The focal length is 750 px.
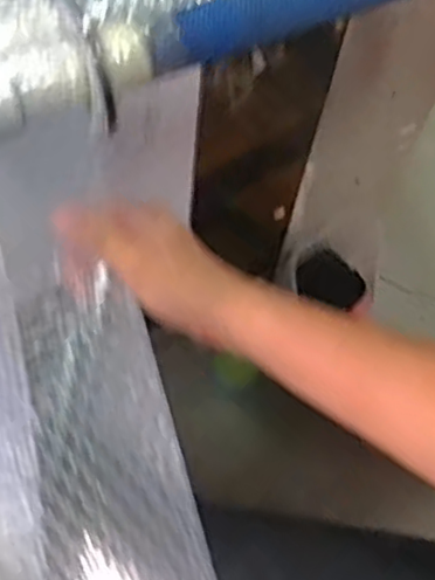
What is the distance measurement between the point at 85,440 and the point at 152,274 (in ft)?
0.33

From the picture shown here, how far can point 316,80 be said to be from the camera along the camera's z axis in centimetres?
70.1

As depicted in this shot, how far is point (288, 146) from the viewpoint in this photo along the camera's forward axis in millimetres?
793

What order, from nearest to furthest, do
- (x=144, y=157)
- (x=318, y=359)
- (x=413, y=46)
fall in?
(x=318, y=359)
(x=144, y=157)
(x=413, y=46)

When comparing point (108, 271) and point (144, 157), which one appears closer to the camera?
point (108, 271)

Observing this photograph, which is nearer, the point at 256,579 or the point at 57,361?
the point at 57,361

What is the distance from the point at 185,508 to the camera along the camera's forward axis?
1.344ft

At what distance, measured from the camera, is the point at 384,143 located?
906 millimetres

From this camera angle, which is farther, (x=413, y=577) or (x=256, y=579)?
(x=256, y=579)

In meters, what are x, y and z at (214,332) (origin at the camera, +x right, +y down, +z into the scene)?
(-0.002, 0.023, 0.437)

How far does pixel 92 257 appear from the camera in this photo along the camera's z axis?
430 millimetres

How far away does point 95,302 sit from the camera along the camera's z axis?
0.43 metres

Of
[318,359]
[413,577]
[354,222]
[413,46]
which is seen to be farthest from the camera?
[354,222]

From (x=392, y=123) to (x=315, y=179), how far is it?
113mm

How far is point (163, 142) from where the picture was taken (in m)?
0.66

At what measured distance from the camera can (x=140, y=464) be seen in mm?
423

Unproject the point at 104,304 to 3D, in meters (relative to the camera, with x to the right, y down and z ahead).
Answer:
(-0.065, 0.007, 0.434)

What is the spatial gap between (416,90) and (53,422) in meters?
0.59

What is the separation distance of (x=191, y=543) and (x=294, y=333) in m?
0.12

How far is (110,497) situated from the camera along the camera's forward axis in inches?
16.85

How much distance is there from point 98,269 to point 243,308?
3.37 inches

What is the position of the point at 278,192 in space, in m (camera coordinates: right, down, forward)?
(0.070, -0.113, 0.855)

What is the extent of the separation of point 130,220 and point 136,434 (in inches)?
4.64
